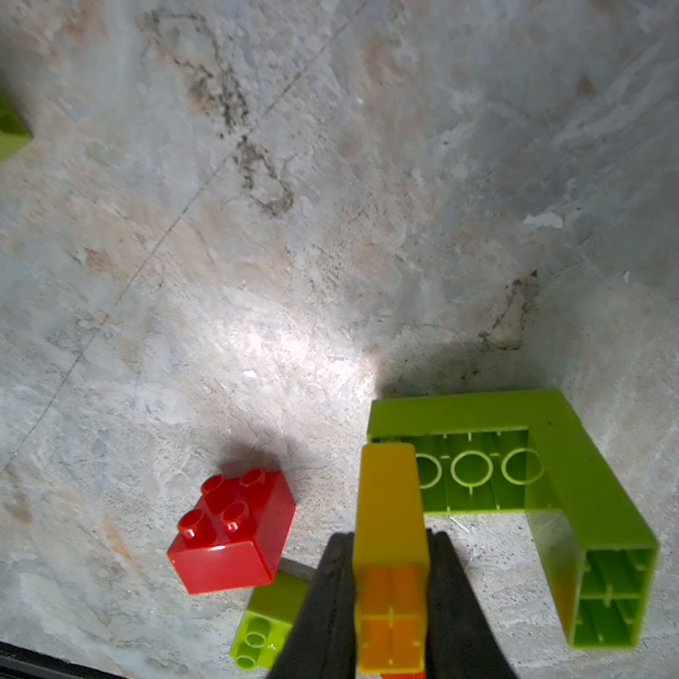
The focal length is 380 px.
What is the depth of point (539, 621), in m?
0.184
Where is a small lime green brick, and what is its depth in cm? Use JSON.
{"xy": [276, 600], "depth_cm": 16.4}
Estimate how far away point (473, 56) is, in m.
0.101
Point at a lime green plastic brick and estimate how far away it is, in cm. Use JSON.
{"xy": [506, 451], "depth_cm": 11.4}
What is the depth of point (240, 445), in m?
0.148
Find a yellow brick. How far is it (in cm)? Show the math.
Location: (390, 531)
Endpoints: (352, 558), (429, 558)
Size in the image = 429 − 352 = 77 px
True size ≈ 1.5 cm
Distance = focal length × true size ÷ size in the image = 380 × 1.5 ÷ 77 = 7.4 cm
